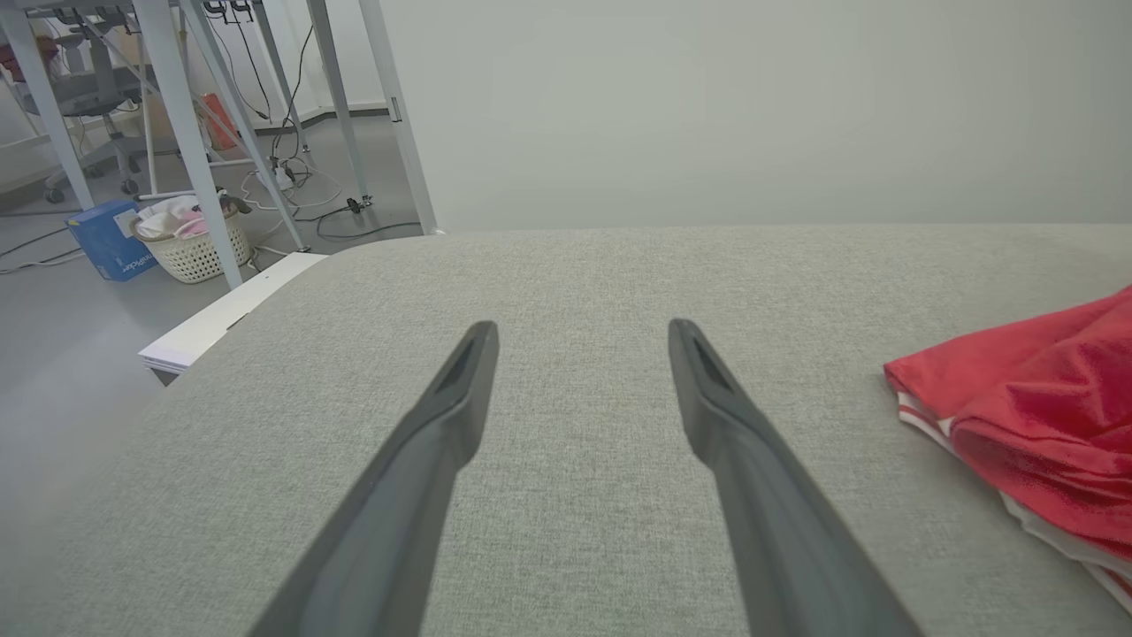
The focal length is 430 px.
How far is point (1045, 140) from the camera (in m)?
0.52
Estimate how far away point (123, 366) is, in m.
0.96
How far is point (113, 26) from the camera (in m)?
1.75
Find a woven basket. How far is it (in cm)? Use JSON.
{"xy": [187, 257], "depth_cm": 115.1}
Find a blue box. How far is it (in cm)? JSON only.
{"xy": [119, 255], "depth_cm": 124.7}
